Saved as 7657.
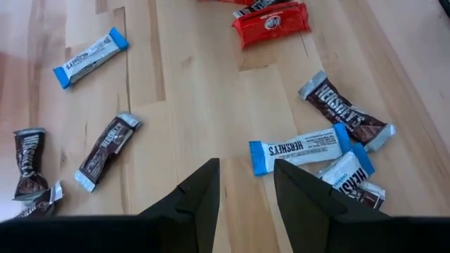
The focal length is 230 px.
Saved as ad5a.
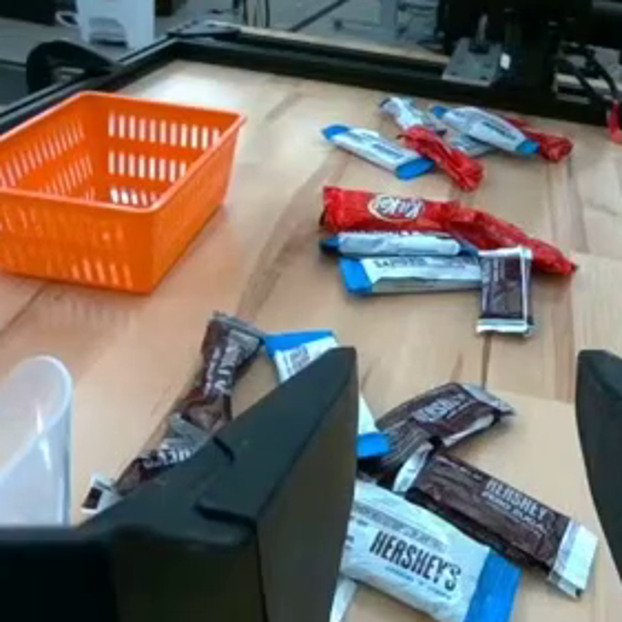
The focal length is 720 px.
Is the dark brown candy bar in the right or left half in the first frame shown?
left
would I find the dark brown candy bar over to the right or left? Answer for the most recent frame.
right
